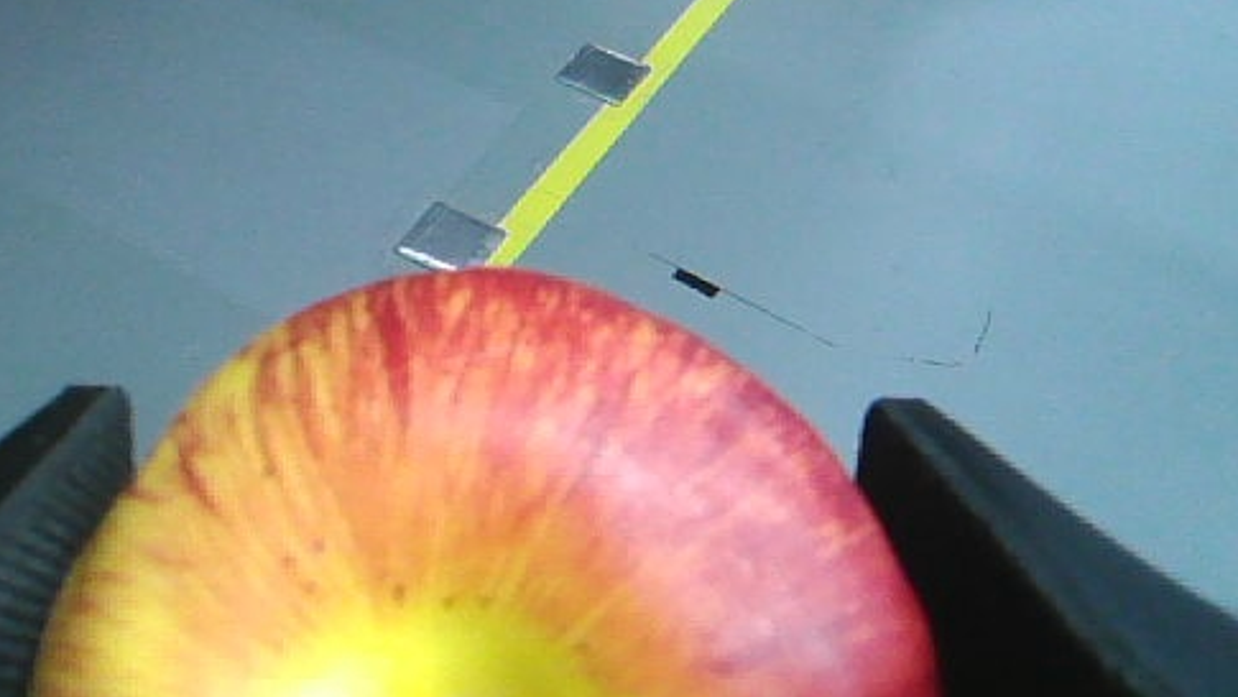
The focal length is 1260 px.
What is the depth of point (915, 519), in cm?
10.6
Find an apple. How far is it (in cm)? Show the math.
Position in the image: (493, 580)
Edge pixels: (90, 545), (887, 545)
Size in the image = 887 - 90 = 797 px
True size ≈ 6.1 cm
Distance from the camera = focal length × true size / size in the image = 1260 × 6.1 / 797 = 9.6 cm
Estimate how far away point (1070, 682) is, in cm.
8.2
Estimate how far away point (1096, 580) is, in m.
0.088
